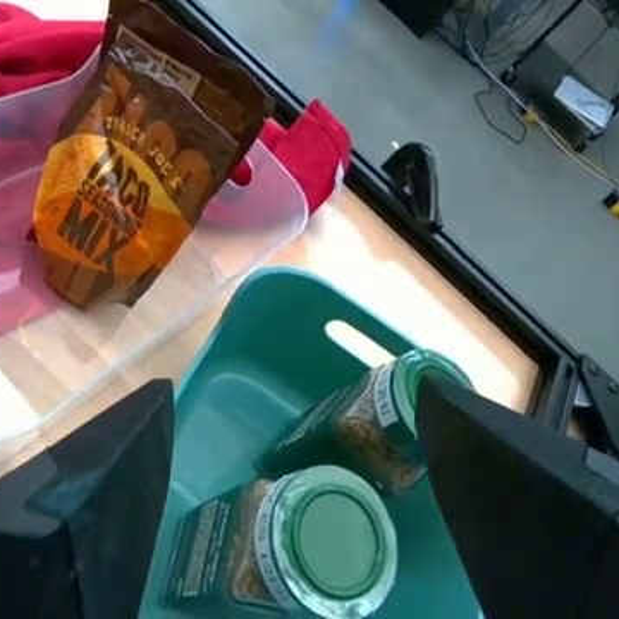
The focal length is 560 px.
the brown pouch position wrt fingertips	Left: 61 millimetres / up: 30 millimetres / forward: 146 millimetres.
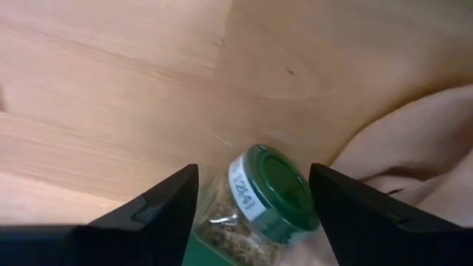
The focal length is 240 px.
the green-capped spice jar at pixel <263, 203> position wrt fingertips	Right: 1 millimetre / down: 4 millimetres / back: 17 millimetres.
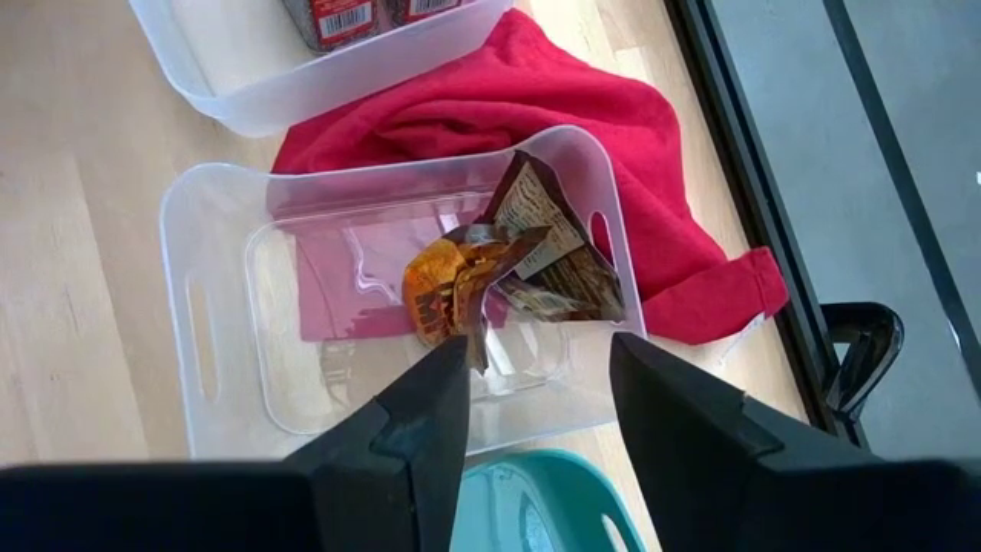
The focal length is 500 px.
the red cloth at pixel <506, 108> position wrt fingertips	Left: 1 millimetre / up: 47 millimetres / forward: 165 millimetres.
